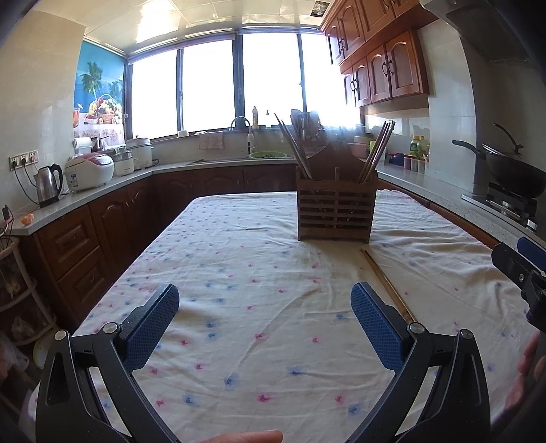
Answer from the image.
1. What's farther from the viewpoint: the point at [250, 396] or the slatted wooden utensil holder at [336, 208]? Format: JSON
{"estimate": "slatted wooden utensil holder at [336, 208]"}
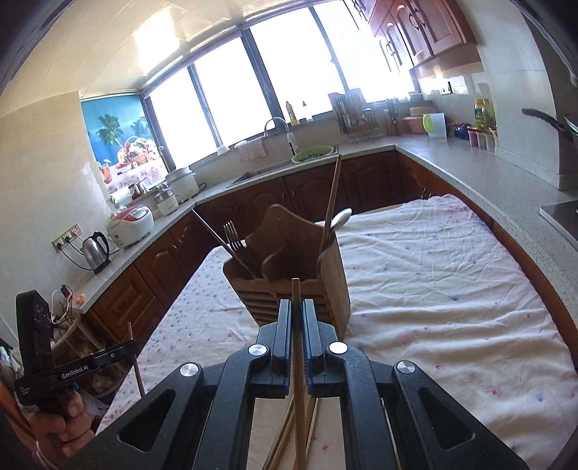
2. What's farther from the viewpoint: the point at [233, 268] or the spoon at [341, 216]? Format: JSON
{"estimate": "point at [233, 268]"}
